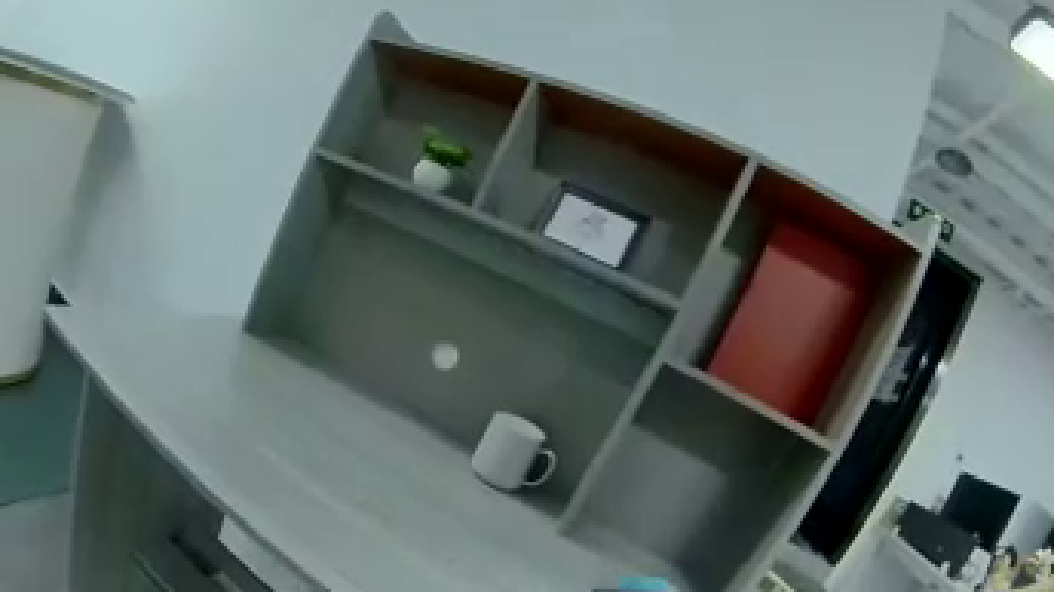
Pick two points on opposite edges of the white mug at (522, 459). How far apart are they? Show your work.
Actual size: about 12.0 cm
Endpoints: (481, 438), (550, 473)
Size in the image = sqrt((550 - 481)^2 + (473 - 438)^2) = 77 px
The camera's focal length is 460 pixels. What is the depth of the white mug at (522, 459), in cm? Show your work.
Distance = focal length * actual size / size in the image = 460 * 12.0 / 77 = 71.7 cm
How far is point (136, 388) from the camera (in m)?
0.450
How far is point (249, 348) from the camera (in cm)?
72.9
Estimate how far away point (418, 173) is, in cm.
68.2
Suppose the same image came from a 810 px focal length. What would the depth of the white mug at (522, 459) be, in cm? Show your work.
Distance = focal length * actual size / size in the image = 810 * 12.0 / 77 = 126.2 cm
